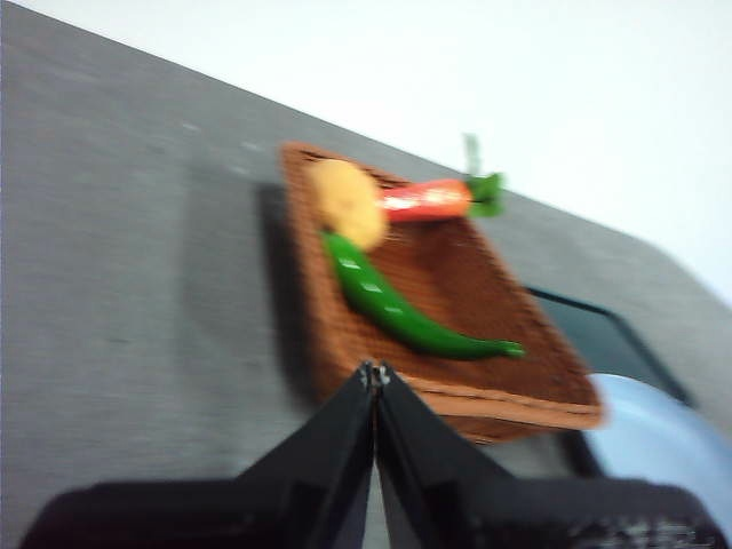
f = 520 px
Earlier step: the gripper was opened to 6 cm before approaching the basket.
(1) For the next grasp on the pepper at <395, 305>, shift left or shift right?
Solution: right
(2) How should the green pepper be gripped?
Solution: Gently, across its middle
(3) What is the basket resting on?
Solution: It is resting on a plain grey surface.
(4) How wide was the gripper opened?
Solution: 6 cm
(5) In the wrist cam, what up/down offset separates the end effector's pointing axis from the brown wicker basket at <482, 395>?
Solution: down by 7.3 centimeters
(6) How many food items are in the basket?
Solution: Three
